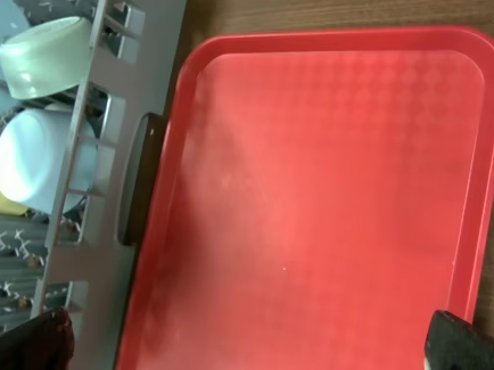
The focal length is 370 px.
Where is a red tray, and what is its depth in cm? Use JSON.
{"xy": [314, 241], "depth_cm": 32.1}
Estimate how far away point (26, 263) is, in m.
0.435
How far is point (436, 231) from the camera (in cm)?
28.2
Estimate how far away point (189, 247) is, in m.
0.375
